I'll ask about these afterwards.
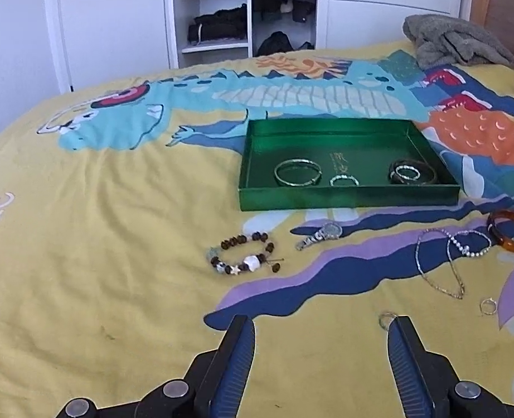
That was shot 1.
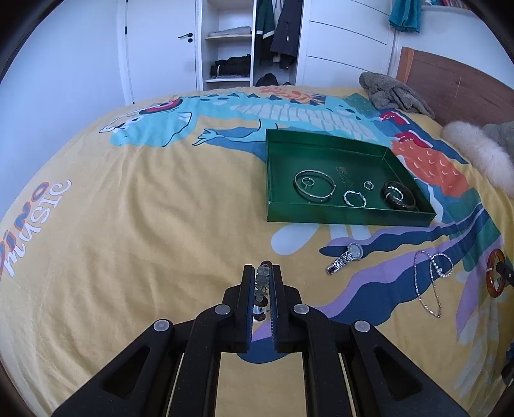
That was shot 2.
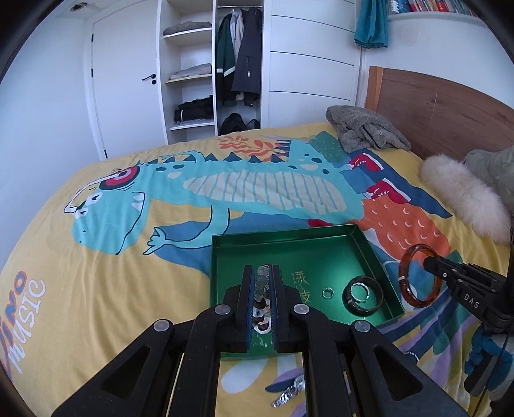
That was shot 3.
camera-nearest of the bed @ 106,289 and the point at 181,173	the bed @ 106,289
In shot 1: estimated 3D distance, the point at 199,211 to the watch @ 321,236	163mm
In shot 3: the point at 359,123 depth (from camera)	617mm
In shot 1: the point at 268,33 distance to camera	1779mm
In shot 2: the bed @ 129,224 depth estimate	236mm
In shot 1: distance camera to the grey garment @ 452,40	768mm
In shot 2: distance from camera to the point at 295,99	684mm
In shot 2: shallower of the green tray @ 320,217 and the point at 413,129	the green tray @ 320,217
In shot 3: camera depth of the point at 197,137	1498mm
